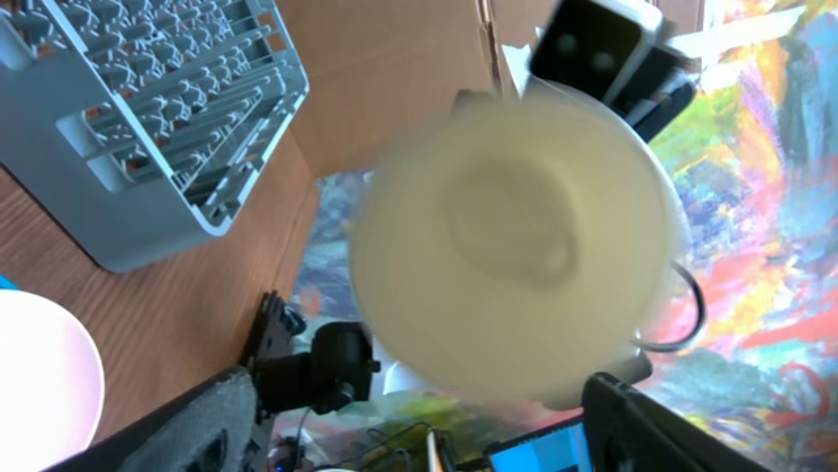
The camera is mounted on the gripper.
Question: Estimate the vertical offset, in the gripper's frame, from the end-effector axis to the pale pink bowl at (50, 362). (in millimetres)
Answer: Down: 121 mm.

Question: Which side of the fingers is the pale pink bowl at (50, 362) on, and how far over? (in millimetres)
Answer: Left: 241 mm.

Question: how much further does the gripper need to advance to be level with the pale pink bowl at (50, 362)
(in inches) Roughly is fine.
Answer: ~5 in.

